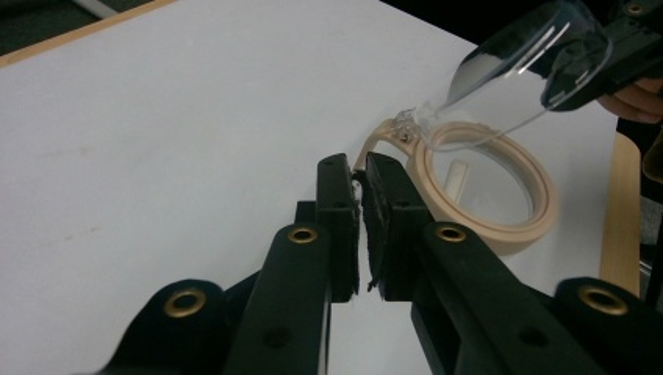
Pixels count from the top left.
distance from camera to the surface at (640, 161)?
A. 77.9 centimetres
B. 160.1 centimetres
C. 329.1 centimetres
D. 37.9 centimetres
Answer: D
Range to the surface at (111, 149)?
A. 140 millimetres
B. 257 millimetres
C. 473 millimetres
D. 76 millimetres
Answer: B
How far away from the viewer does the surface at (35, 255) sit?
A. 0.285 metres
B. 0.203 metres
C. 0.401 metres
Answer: B
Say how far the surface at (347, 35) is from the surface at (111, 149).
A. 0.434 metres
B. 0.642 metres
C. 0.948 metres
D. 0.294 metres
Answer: D
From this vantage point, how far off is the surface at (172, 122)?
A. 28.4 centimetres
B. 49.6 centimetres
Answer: A
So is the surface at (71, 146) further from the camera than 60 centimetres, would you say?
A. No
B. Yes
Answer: A
